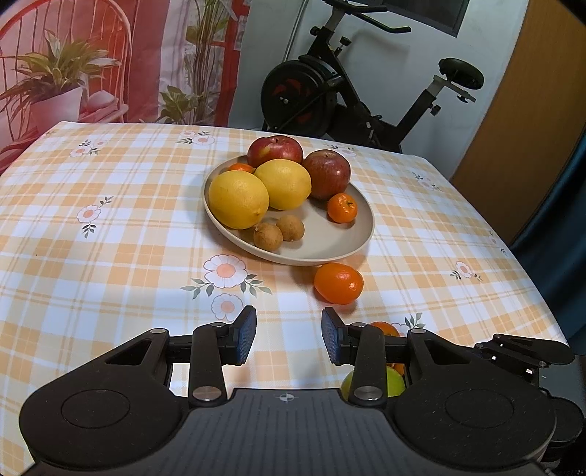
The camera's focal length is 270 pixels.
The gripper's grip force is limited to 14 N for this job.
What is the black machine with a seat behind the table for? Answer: Indoor cycling exercise
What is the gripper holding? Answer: Nothing that can be seen between its fingers
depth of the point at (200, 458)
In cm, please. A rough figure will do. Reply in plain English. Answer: The point at (200, 458) is at a depth of 4 centimeters.
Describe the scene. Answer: A table covered with a checked, flowered cloth holds a round dish of red, yellow and orange fruit along with some small brown items. More orange fruit and a green item lie on the cloth near a black gripper. Behind the table are an exercise bike, a potted plant and a red chair.
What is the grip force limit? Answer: The grip force limit is 14 N.
